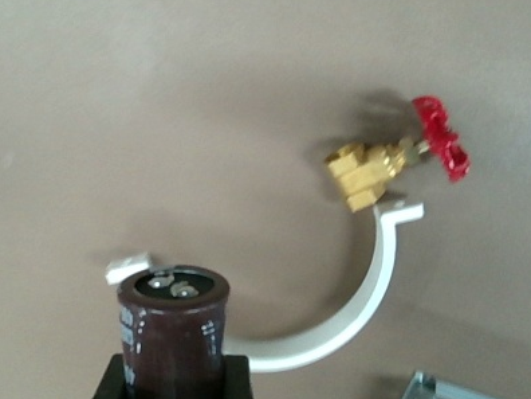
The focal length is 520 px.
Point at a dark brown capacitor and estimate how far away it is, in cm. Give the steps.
Pixel: (168, 375)
Opposite edges: (128, 388), (224, 388)
Size in pixels = 224 - 128 = 96 px
Real size ~ 2.5 cm
Depth = focal length * real size / size in pixels = 520 * 2.5 / 96 = 13.5 cm
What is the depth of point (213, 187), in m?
0.334
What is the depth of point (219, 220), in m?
0.340
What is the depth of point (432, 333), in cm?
35.2
